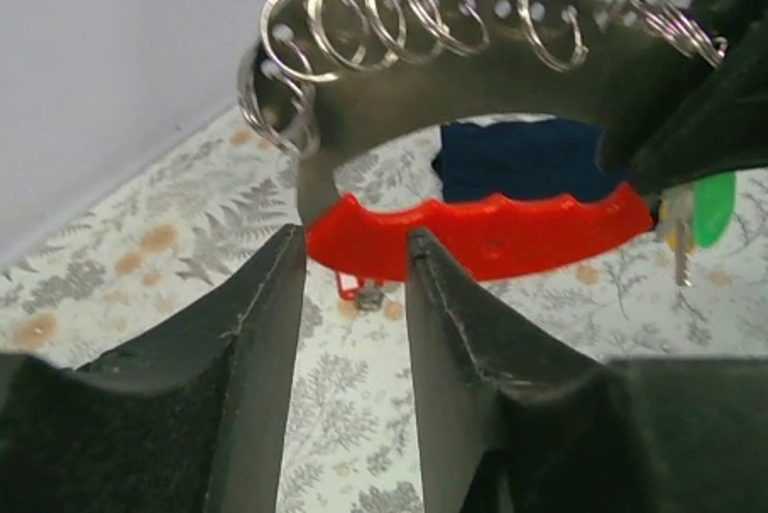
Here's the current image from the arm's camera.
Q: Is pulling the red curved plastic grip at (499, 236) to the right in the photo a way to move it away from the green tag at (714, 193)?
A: no
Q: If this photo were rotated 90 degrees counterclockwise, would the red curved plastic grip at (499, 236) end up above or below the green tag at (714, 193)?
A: below
